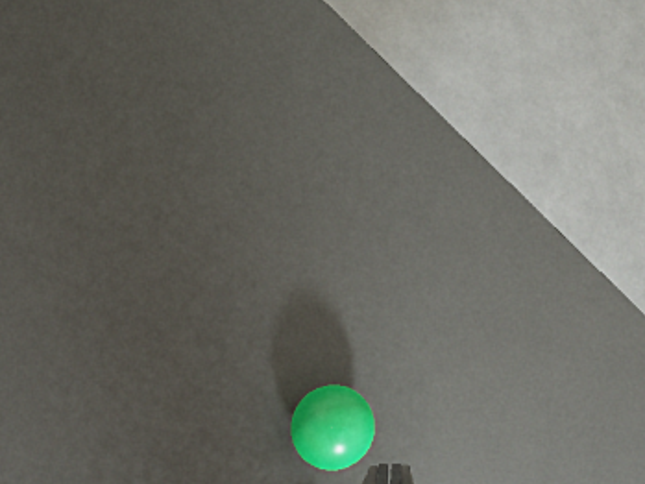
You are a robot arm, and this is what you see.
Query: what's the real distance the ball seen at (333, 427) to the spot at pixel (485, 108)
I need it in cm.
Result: 106.3
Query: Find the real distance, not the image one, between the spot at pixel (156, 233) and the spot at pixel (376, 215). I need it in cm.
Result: 11.4
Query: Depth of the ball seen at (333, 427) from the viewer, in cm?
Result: 27.4
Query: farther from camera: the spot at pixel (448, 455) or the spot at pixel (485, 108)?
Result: spot at pixel (485, 108)
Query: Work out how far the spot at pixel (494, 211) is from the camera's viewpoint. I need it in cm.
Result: 36.4
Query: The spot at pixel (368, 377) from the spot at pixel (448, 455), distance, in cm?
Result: 6.2
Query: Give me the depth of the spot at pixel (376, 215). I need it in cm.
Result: 34.5
